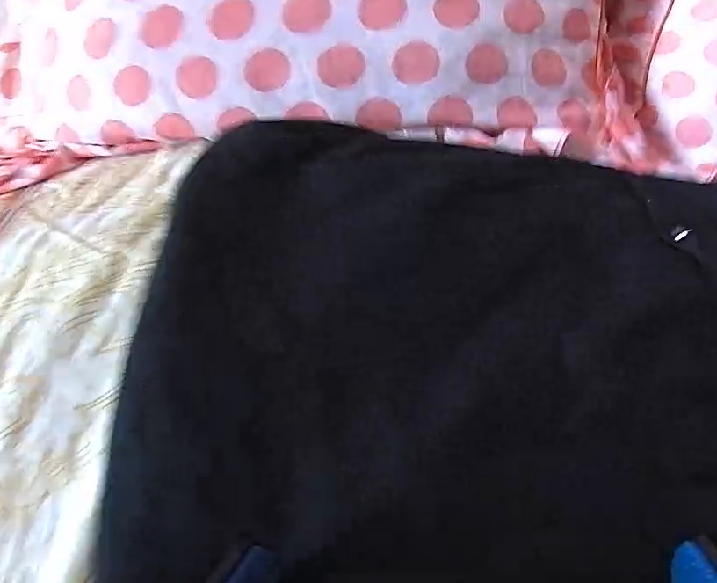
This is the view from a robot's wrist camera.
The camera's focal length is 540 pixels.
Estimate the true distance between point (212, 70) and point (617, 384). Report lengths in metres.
Going straight from point (212, 70) to point (617, 384) covers 0.289 m.

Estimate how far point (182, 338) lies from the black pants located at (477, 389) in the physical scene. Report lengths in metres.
Going straight from the black pants located at (477, 389) to point (182, 338) covers 0.093 m.

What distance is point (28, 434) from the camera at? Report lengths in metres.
From the viewpoint of this photo, point (28, 434) is 0.169 m away.

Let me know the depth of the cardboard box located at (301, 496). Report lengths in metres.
I can't spot any cardboard box.

